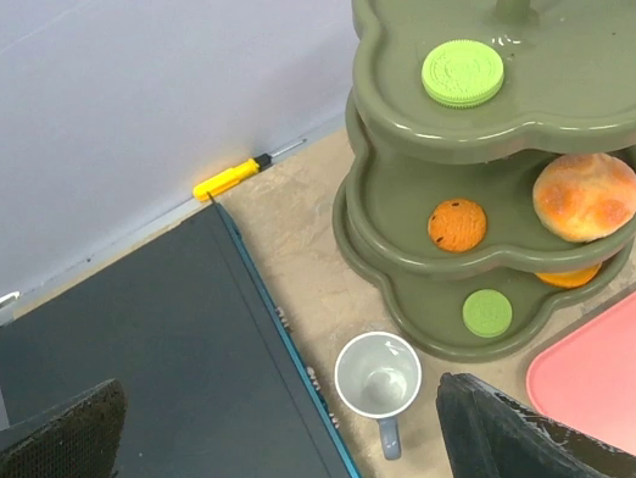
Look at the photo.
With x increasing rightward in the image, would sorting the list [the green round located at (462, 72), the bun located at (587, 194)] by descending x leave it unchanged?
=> no
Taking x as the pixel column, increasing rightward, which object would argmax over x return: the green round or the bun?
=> the bun
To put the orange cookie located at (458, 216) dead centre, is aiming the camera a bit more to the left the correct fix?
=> no
